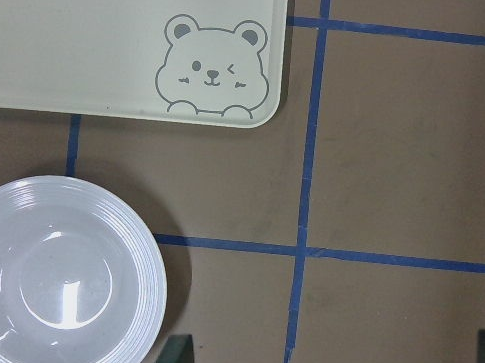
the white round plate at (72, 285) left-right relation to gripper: left
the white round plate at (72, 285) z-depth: 48.2cm
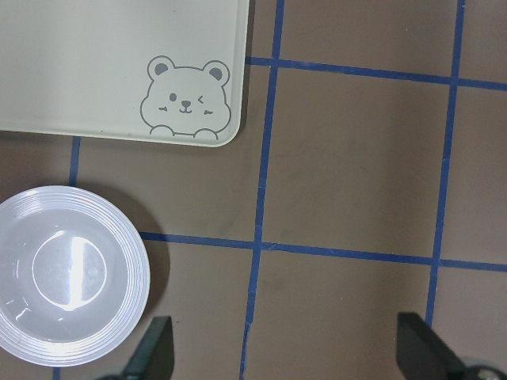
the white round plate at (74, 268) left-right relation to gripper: left
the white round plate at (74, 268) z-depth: 47.8cm
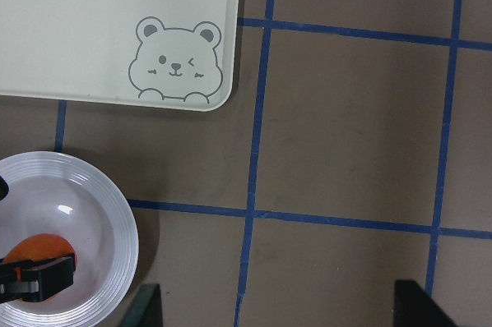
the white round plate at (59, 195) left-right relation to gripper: left
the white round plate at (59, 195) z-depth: 46.7cm
